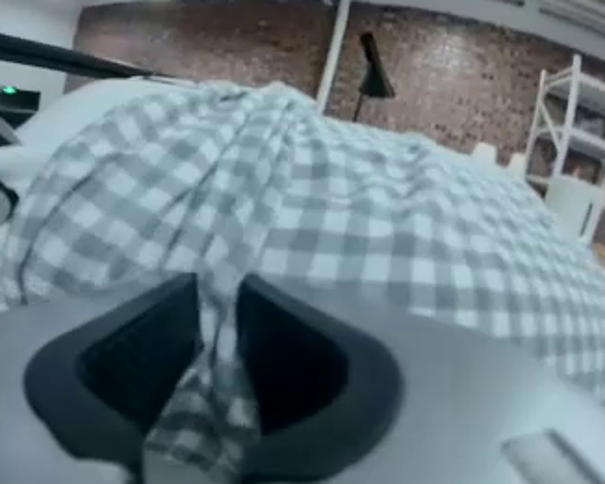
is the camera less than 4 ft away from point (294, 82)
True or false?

False

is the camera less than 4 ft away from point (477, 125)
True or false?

False

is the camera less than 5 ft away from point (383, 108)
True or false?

False

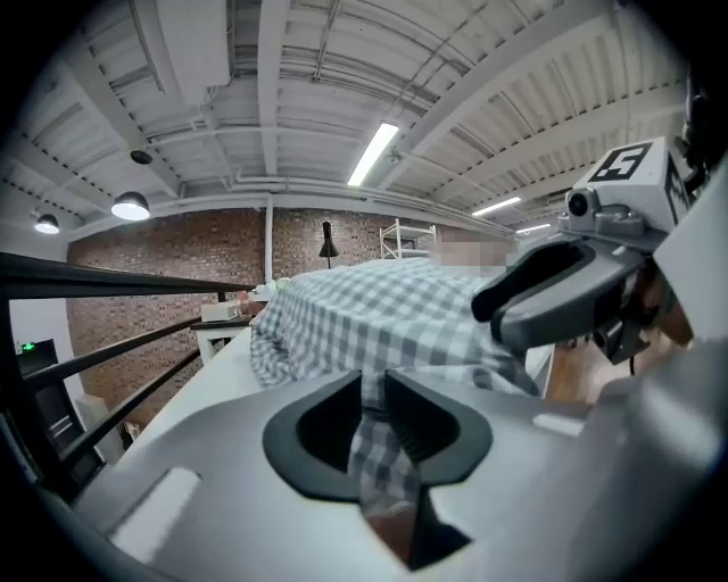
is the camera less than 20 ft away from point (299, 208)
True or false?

True

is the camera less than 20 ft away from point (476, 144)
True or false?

True

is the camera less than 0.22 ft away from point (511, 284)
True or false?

False

